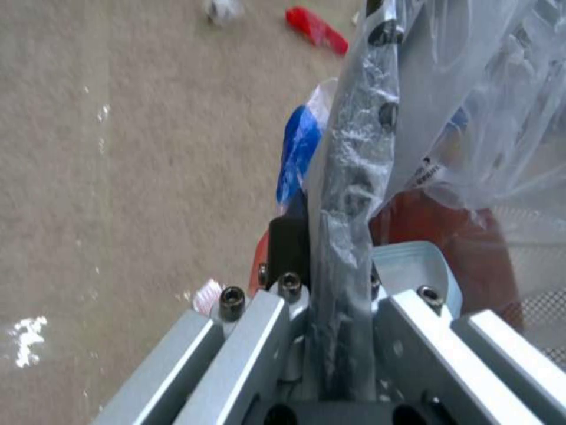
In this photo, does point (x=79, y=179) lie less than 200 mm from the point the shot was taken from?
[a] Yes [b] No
[b]
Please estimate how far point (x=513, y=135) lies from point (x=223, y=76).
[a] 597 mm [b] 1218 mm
[a]
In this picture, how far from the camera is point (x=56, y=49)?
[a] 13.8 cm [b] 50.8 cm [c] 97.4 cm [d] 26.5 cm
[b]
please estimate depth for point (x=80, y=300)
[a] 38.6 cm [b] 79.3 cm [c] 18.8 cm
[a]
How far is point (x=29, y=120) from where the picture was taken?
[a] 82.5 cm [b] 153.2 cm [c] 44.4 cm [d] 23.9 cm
[c]
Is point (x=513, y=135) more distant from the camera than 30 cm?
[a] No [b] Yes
[a]
